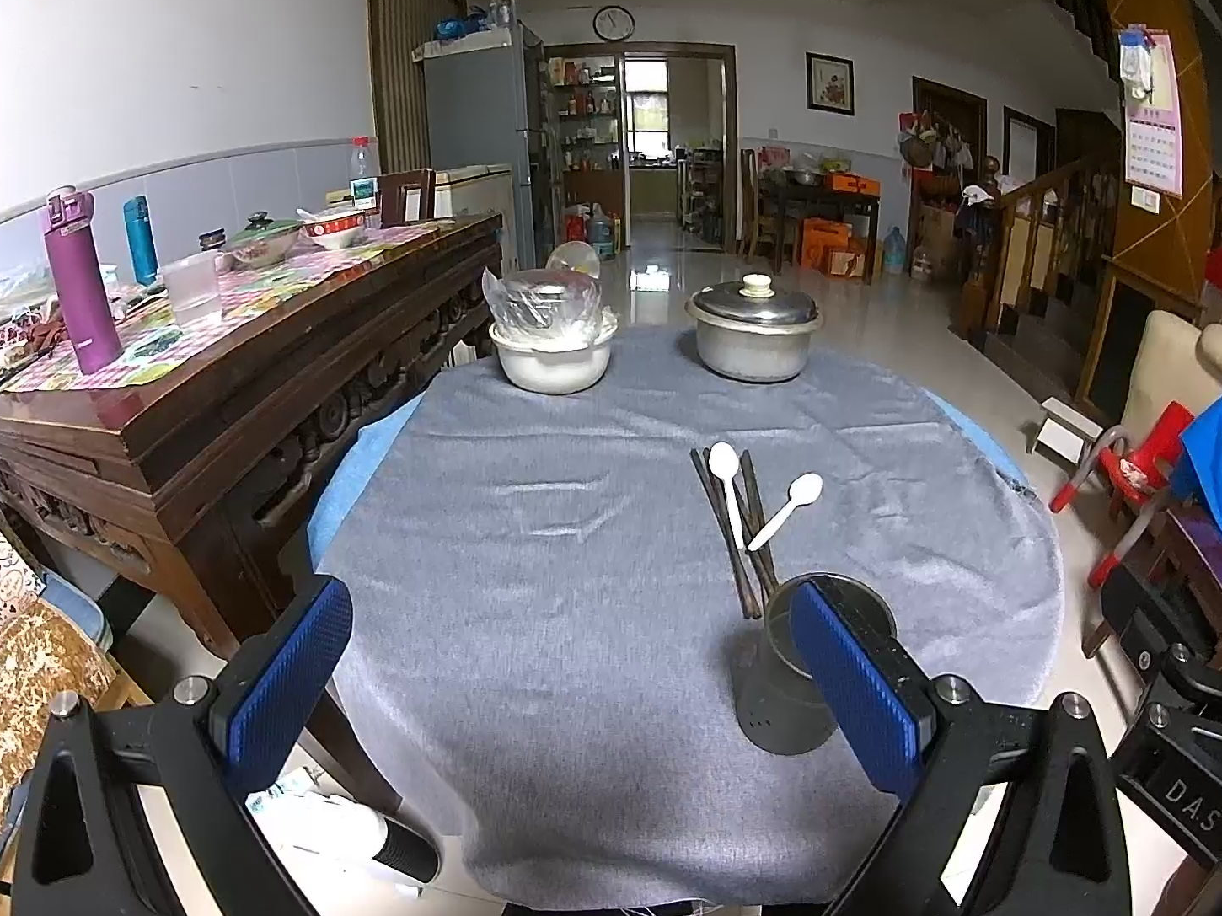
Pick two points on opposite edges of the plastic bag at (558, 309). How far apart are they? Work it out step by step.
Actual size ≈ 14.9 cm
Opposite edges: (492, 310), (602, 309)
Size in pixels = √((602 − 492)² + (310 − 309)²) = 110 px
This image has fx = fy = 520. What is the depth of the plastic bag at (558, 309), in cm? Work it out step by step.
Depth = focal length × actual size ÷ size in pixels = 520 × 14.9 ÷ 110 = 70.4 cm
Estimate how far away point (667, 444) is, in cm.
59.8
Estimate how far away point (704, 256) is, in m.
4.29
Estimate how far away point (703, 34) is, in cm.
353.5
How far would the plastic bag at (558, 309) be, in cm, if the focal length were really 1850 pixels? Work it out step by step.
Depth = focal length × actual size ÷ size in pixels = 1850 × 14.9 ÷ 110 = 250.6 cm
